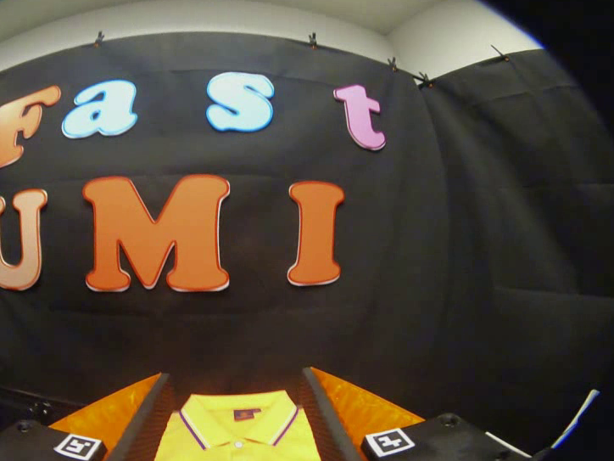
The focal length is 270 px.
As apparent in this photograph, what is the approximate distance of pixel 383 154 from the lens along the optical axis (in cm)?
94.5

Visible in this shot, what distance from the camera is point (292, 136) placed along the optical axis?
0.80 meters

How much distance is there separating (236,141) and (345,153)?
35.7 centimetres

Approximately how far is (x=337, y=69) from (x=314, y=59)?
0.10 metres

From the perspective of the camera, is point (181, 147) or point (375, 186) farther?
point (375, 186)

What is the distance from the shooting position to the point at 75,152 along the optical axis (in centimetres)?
53.4

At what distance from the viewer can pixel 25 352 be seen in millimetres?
407

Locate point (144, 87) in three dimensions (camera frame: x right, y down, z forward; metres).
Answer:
(-0.453, -0.537, 0.623)

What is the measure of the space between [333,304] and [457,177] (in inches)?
32.18

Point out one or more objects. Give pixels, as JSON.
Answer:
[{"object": "orange worktop", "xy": [366, 410]}]

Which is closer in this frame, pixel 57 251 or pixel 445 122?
pixel 57 251

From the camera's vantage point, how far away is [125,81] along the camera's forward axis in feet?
1.96

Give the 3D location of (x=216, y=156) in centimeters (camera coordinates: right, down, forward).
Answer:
(-23.7, -23.9, 70.1)

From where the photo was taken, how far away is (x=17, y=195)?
1.460 feet

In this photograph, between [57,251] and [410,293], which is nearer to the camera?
[57,251]

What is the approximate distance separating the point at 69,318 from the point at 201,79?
0.94 m

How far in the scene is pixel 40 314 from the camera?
0.46m

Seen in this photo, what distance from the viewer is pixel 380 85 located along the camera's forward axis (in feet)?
3.25
